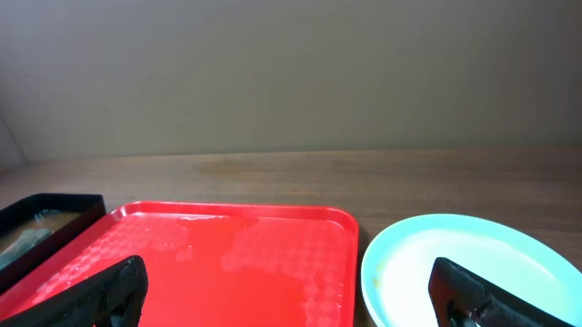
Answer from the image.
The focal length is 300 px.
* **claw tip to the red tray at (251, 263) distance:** 11 inches.
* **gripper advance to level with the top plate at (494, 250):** 7 inches.
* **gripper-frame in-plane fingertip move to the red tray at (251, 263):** 2 inches to the left, 7 inches down.
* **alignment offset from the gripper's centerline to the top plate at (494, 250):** 9 inches to the right, 6 inches down.
